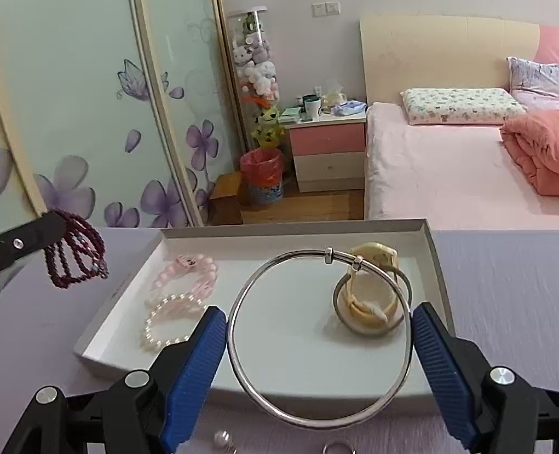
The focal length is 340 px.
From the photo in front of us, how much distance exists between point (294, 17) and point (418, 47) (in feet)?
2.58

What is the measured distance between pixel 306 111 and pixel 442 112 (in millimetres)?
831

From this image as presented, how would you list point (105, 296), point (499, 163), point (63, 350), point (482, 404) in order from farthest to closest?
point (499, 163) > point (105, 296) > point (63, 350) > point (482, 404)

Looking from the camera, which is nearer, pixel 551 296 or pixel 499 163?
pixel 551 296

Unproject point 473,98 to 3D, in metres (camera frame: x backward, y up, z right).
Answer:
(-1.504, 0.698, 1.022)

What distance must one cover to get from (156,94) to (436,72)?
61.65 inches

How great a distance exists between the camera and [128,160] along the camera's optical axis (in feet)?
4.20

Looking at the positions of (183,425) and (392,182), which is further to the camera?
(392,182)

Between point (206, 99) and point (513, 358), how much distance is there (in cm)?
193.8

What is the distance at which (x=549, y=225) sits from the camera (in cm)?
75.2

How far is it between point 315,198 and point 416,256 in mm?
1677

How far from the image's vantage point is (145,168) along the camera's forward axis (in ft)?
4.54

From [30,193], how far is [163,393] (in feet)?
3.27

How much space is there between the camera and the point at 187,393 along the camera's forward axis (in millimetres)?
79

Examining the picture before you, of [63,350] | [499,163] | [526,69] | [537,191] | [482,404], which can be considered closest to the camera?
[482,404]

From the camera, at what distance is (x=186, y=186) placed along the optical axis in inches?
64.58

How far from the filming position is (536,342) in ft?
0.68

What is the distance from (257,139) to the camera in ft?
6.91

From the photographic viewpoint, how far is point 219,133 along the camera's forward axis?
2.02 metres

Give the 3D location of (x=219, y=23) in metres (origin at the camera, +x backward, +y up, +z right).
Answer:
(-1.896, 1.318, -0.426)

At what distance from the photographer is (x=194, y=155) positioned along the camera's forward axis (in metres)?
1.74

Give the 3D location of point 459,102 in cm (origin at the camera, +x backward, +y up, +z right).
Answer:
(-149.7, 66.0, 92.0)
